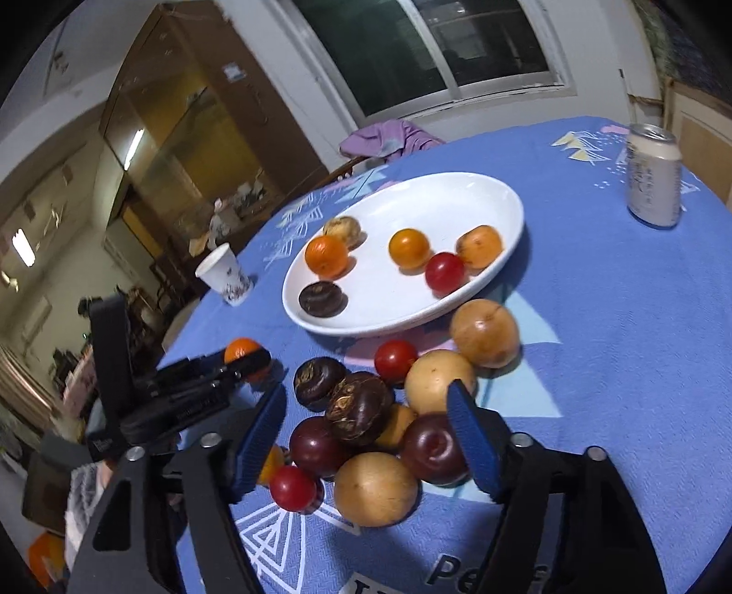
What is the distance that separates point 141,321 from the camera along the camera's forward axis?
108.45 inches

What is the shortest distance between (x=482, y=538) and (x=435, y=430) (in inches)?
2.65

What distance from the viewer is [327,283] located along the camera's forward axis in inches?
10.47

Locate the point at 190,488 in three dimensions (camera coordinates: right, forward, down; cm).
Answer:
(-4.7, 5.2, 4.6)

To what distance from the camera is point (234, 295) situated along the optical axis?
413 millimetres

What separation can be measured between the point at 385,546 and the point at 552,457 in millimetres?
112

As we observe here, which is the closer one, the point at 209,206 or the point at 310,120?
the point at 310,120

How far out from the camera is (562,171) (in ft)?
0.882

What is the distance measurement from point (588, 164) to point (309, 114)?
4.623 ft

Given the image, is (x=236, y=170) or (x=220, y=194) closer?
(x=236, y=170)

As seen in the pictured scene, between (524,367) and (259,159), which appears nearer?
(524,367)

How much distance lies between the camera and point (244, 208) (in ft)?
4.759

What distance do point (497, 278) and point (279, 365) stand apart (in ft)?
0.707

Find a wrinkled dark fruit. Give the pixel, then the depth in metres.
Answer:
(359, 407), 0.140 metres

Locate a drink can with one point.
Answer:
(651, 182)

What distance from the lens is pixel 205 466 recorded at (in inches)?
2.43

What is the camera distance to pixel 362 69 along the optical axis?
1.063 m

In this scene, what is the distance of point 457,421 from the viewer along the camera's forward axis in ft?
0.315

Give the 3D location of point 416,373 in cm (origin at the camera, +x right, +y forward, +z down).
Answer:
(2.8, 15.9, 3.5)
